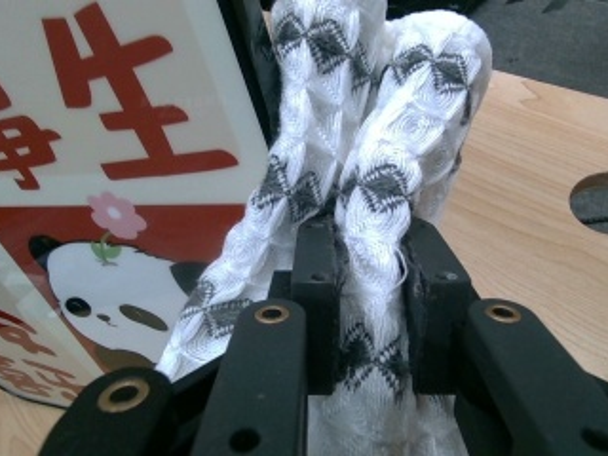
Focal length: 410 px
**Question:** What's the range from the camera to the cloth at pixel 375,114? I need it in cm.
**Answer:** 9.1 centimeters

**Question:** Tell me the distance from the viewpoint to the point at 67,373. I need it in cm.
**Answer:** 25.3 centimeters

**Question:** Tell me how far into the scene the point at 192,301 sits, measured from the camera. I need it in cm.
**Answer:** 9.4 centimeters

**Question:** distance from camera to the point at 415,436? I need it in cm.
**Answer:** 8.4 centimeters

